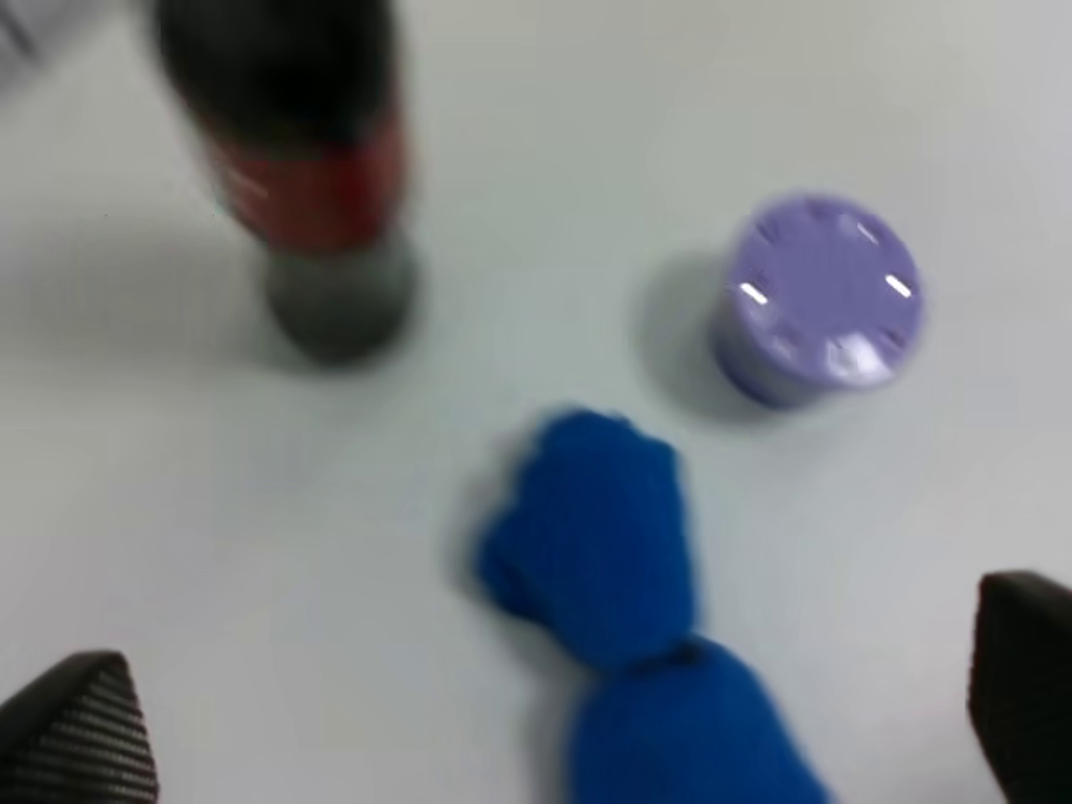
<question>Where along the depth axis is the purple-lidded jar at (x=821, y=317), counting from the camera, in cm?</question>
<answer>38.2</answer>
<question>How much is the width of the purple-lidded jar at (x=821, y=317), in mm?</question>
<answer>75</answer>
